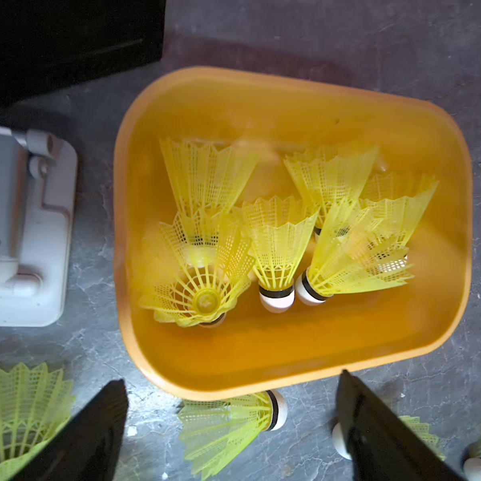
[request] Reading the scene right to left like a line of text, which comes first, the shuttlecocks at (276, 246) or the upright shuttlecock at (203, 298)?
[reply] The shuttlecocks.
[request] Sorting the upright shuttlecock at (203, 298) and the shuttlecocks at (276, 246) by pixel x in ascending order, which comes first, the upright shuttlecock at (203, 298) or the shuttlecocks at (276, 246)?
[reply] The upright shuttlecock.
